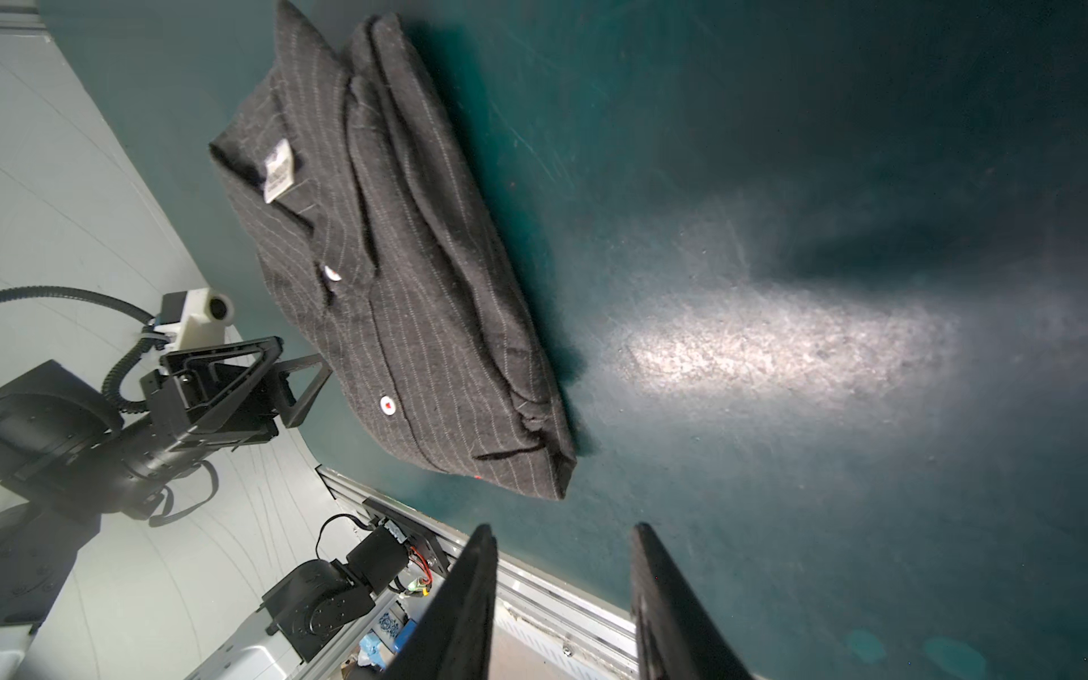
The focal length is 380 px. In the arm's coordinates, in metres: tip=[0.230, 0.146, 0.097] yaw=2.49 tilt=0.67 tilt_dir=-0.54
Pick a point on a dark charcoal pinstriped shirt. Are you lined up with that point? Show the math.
Dark charcoal pinstriped shirt: pixel (387, 270)
Spot straight below the gripper: (679, 371)
Gap right in the image ≈ -0.154 m
Gap up in the image ≈ 0.012 m
Image right, in the arm's axes = (cos(yaw), sin(yaw)) = (cos(2.49), sin(2.49)) = (-0.795, 0.606)
Image up, in the arm's axes = (-sin(yaw), cos(yaw)) = (-0.606, -0.795)
Move = gap right × image right + gap up × image up = -0.154 × (-0.795, 0.606) + 0.012 × (-0.606, -0.795) = (0.115, -0.103) m
Target = tip + move = (0.230, 0.146) + (0.115, -0.103) = (0.345, 0.043) m
Length of the move = √(0.115² + (-0.103)²) = 0.154 m
Lined up (within 0.02 m)? 0.154 ≥ 0.02, so no
